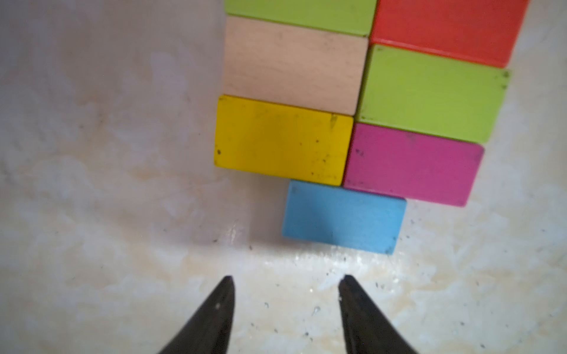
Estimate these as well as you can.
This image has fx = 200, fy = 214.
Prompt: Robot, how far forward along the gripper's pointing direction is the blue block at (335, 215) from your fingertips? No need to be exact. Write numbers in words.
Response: Seventeen millimetres

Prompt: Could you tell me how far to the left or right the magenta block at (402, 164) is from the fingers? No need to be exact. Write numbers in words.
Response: Fifty-four millimetres to the right

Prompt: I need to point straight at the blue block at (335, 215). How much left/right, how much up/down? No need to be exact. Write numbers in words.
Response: Twenty-four millimetres to the right, twenty-six millimetres up

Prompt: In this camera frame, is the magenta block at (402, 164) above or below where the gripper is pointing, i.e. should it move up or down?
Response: Up

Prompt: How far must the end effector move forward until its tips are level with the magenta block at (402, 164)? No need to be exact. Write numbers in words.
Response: Twenty-two millimetres

